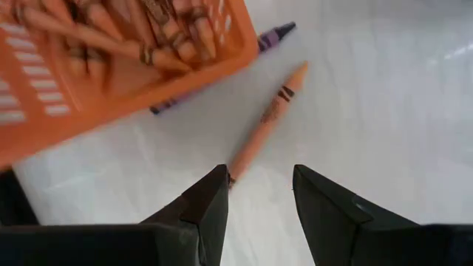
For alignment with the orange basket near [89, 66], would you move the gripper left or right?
left
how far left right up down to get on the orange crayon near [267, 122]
right 0.7 cm, then up 1.5 cm
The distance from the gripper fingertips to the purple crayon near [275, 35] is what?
7.7 cm
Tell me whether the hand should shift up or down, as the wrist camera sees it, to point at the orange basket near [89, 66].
up
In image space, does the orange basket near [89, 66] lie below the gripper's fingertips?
no
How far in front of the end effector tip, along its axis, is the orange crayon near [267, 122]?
3.8 cm
